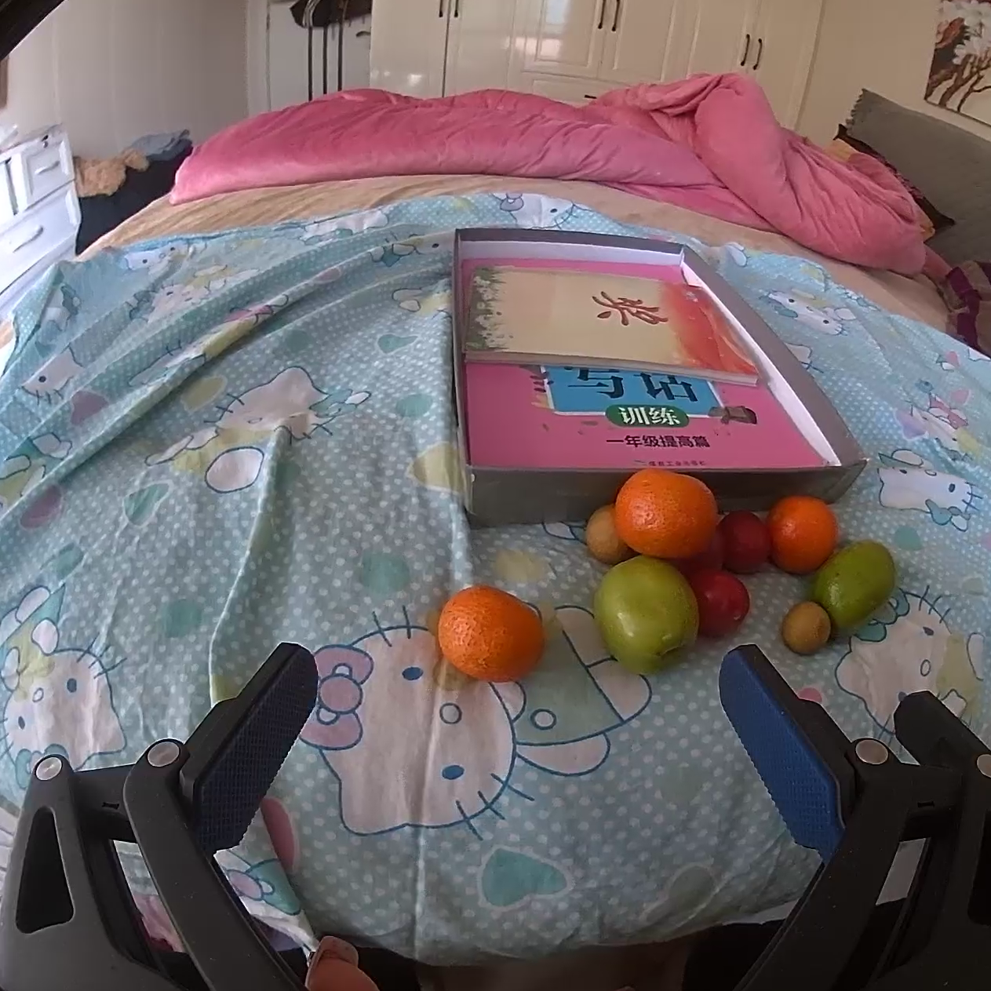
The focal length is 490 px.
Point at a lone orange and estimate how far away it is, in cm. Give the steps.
Pixel: (490, 634)
Opposite edges: (438, 616), (542, 655)
Span in the image = √((542 - 438)² + (655 - 616)²) = 111 px
Physical span ≈ 3.9 cm
Depth = focal length · physical span / span in the image = 490 · 3.9 / 111 = 17.2 cm
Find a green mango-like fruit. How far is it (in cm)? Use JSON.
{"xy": [854, 583], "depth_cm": 18.0}
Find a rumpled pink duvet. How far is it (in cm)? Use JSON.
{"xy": [573, 150], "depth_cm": 61.6}
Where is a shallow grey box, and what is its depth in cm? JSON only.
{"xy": [533, 496], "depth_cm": 21.4}
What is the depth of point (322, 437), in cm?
23.3
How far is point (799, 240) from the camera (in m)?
0.63
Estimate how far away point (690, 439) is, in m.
0.27
